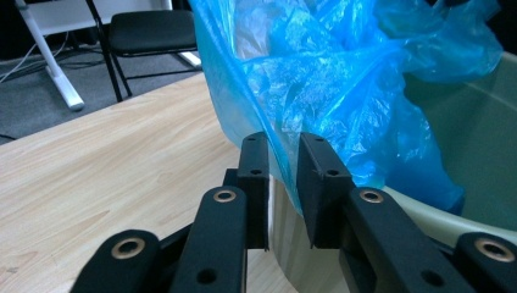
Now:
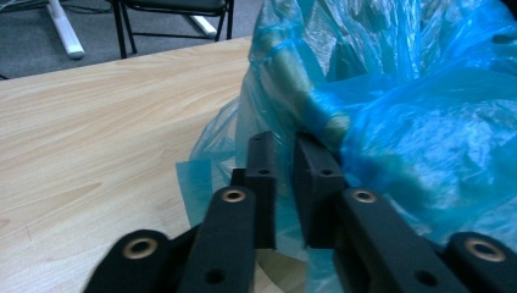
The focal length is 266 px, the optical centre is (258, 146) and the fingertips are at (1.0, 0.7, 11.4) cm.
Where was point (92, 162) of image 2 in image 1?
[99, 194]
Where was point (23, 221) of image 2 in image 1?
[49, 250]
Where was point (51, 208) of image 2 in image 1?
[70, 236]
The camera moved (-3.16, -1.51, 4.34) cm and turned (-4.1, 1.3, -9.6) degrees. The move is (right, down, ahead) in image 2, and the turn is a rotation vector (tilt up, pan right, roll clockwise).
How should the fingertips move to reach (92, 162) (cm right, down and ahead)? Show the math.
Match in image 1: (99, 194)
Lens distortion: small
Without the rotation = (99, 194) rotated by (4.1, -1.3, 9.6) degrees = (88, 147)
Parallax in y = 147 - 162 = -15 px
Pixels from centre = 147 - 146 = 1 px
Depth = (focal length · move down - pixels from centre · move ahead) / parallax = (266 · (-1.51) - 1 · 4.34) / (-15) = (-401.66 - 4.34) / (-15) = -406 / (-15) = 27.1 cm
Right of the camera ≈ -17.1 cm
Down from the camera ≈ 1.7 cm
From the fingertips = (right, down, depth) - fingertips = (-17.1, 1.7, 27.1) - (1.0, 0.7, 11.4) = (-18.1, 1.0, 15.7) cm
If I closed now, would that point be between the fingertips? no
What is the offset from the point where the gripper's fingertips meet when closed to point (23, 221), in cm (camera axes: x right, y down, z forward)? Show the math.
Match in image 1: (49, 250)
Lens distortion: small
Without the rotation = (49, 250) rotated by (4.1, -1.3, 9.6) degrees = (31, 194)
Parallax in y = 194 - 221 = -27 px
Pixels from centre = 194 - 146 = 48 px
Depth = (focal length · move down - pixels from centre · move ahead) / parallax = (266 · (-1.51) - 48 · 4.34) / (-27) = (-401.66 - 208.32) / (-27) = -609.98 / (-27) = 22.6 cm
Right of the camera ≈ -20.2 cm
Down from the camera ≈ 6.4 cm
From the fingertips = (right, down, depth) - fingertips = (-20.2, 6.4, 22.6) - (1.0, 0.7, 11.4) = (-21.2, 5.7, 11.2) cm
If I closed now, would that point be between the fingertips? no
